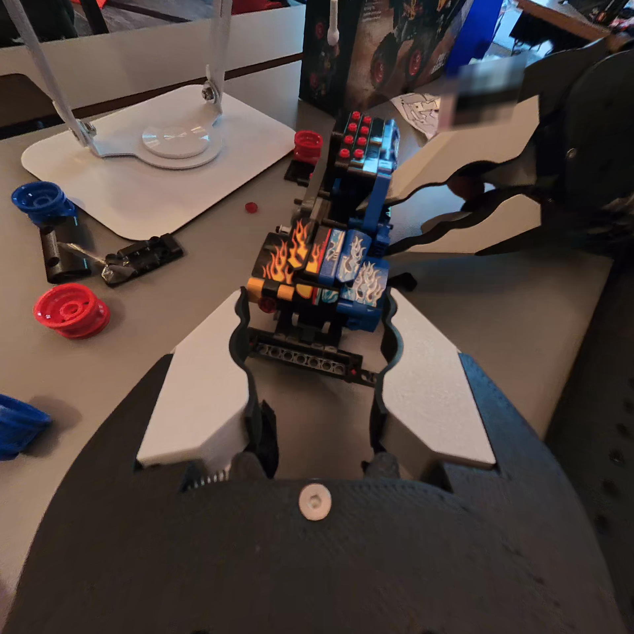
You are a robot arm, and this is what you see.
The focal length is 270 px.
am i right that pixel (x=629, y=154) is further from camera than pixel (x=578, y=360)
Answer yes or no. No
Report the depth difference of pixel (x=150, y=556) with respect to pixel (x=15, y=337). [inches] -4.9 inches
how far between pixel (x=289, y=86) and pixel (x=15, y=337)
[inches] 16.5 inches
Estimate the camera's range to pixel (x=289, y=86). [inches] 14.6 inches
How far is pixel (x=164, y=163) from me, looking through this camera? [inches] 9.8 inches
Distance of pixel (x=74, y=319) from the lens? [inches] 6.2 inches
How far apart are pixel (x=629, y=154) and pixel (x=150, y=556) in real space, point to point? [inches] 10.1 inches
